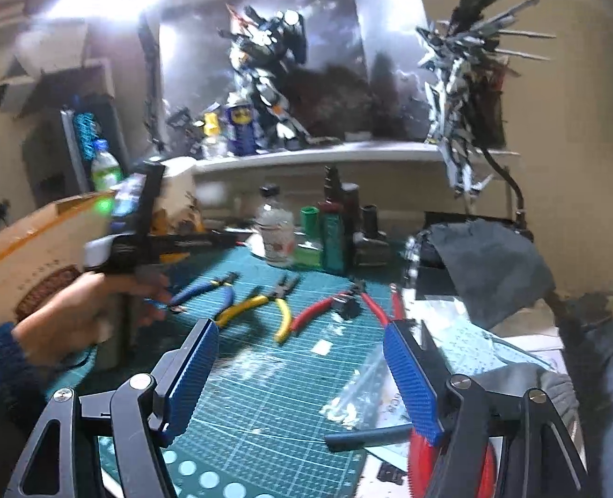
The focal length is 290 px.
Operator: Which would the camera see as farther away: the spot at pixel (235,183) or the spot at pixel (250,266)? Reply in plain English.
Robot: Of the spot at pixel (235,183) and the spot at pixel (250,266), the camera is farther from the spot at pixel (235,183).
Operator: dist the model at (264,75) to the spot at pixel (275,245) in centimetres? Reply in plain English.
Robot: Between the model at (264,75) and the spot at pixel (275,245), the distance is 28.7 cm.
Operator: Depth reading at the shelf at (325,155) in centimetres? Reply in plain English.
Robot: The camera sees the shelf at (325,155) at a depth of 40.0 cm.
Operator: Locate the mat and estimate the distance from the camera (centimetres).
Robot: (255,397), 21.3 cm
